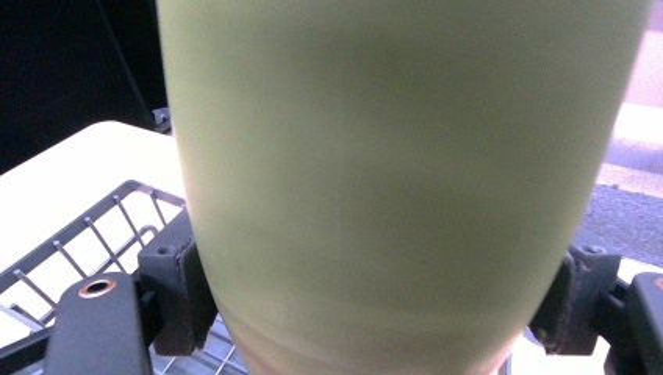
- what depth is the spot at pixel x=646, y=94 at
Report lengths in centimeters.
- 126.1 cm.
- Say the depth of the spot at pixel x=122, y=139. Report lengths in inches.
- 17.2 in.
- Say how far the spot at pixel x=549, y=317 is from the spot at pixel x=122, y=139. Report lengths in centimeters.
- 49.2 cm.
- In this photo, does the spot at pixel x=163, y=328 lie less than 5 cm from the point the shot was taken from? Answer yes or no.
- No.
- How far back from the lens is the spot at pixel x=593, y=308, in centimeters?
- 6.9 cm.
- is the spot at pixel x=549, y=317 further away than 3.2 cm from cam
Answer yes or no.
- Yes.
